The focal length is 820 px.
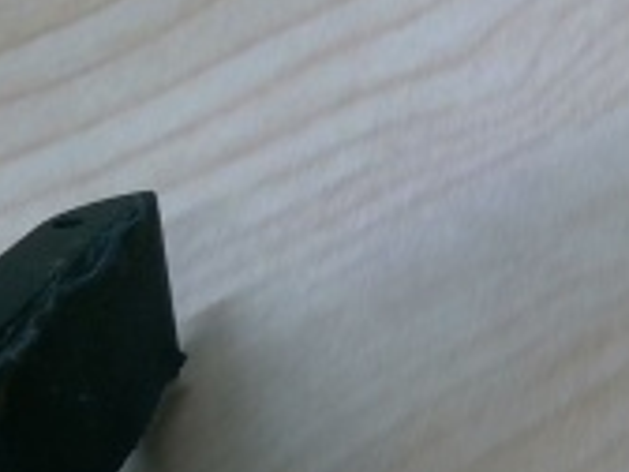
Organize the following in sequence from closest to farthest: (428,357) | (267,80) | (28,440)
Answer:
1. (28,440)
2. (428,357)
3. (267,80)

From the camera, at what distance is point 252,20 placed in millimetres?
124

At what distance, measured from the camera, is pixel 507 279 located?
10.1 cm

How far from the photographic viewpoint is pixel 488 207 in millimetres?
106

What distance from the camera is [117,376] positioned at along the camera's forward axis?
8.1 cm

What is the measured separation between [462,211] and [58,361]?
0.055 meters

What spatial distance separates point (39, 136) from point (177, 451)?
50 mm

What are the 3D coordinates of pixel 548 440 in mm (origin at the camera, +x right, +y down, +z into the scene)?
(27, 24, 92)

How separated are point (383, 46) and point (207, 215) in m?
0.035

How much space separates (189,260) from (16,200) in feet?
0.084

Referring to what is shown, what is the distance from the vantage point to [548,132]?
109 millimetres

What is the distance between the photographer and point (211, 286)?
0.107m

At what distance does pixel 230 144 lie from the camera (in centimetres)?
11.6

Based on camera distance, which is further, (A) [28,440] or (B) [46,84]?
(B) [46,84]

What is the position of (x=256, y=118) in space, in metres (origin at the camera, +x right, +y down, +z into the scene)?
(-0.007, -0.016, 0.117)

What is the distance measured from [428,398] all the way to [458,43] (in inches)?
2.07

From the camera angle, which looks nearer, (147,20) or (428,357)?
(428,357)

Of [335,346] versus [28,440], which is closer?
[28,440]

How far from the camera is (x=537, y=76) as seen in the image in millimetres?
113

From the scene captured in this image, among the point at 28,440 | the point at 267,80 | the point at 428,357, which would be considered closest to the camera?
the point at 28,440

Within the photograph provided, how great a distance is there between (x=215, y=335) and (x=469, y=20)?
0.191 ft

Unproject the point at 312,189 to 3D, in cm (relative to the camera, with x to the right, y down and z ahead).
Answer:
(0.0, -0.6, 11.1)

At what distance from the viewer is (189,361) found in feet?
0.339
